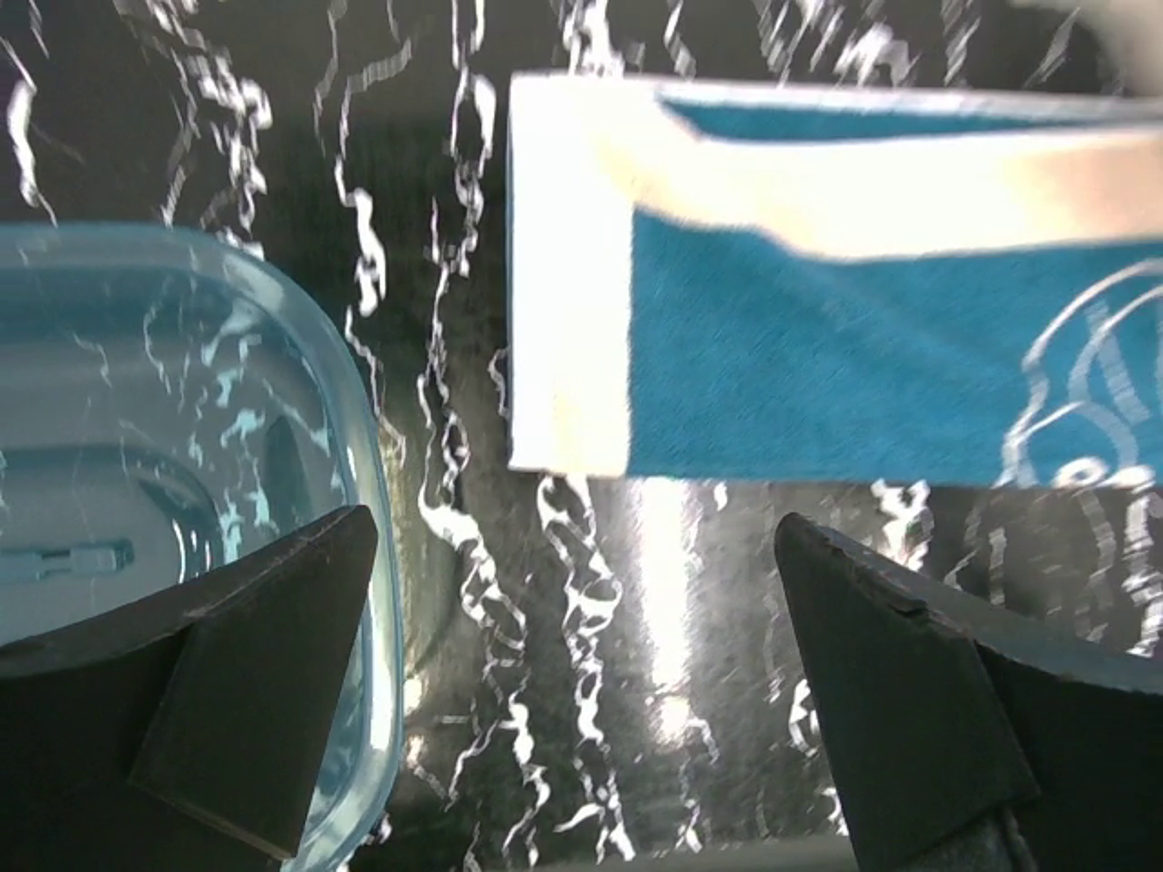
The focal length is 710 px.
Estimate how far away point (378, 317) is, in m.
0.320
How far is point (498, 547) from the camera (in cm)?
33.3
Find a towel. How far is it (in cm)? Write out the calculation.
Pixel: (773, 282)
Endpoints: (830, 480), (841, 90)
Apparent size = √((841 − 830)² + (480 − 90)²) = 390 px
True size ≈ 18.2 cm
Depth = focal length × true size / apparent size = 710 × 18.2 / 390 = 33.1 cm
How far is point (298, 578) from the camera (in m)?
0.112
